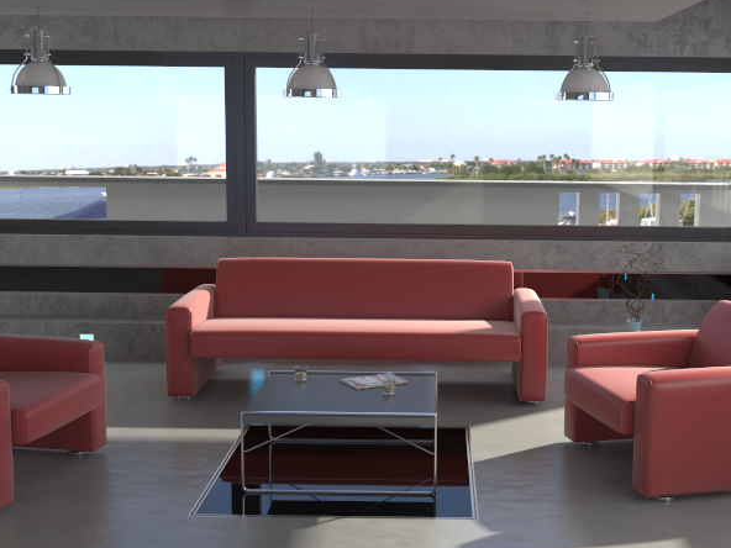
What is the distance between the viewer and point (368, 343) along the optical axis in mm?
7372

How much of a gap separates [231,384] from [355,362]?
1149mm

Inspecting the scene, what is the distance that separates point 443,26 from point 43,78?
314 centimetres

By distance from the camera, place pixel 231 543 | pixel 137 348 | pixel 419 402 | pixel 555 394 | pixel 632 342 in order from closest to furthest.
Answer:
pixel 231 543 < pixel 419 402 < pixel 632 342 < pixel 555 394 < pixel 137 348

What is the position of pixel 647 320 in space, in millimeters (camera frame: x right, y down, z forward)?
(2331, 383, 8920)

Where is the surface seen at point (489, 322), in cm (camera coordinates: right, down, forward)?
(89, 35, 781)

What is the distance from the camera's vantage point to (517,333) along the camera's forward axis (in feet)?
24.2

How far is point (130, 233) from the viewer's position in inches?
362

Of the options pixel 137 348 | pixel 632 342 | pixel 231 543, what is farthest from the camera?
pixel 137 348

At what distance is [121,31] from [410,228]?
110 inches

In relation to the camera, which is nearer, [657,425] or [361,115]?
[657,425]

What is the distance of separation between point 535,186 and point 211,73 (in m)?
2.80

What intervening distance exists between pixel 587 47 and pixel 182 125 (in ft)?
11.8

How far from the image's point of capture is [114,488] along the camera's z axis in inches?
231

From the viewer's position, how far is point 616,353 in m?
6.44

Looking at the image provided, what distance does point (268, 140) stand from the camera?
9.08 metres

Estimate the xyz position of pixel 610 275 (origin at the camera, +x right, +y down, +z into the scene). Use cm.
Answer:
(201, 2, 889)

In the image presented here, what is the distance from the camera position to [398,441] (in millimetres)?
6635

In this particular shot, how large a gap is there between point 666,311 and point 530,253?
122cm

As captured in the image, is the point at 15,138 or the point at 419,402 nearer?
the point at 419,402

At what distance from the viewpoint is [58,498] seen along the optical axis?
5.72 metres

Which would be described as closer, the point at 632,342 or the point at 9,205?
the point at 632,342

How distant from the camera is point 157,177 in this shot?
918cm
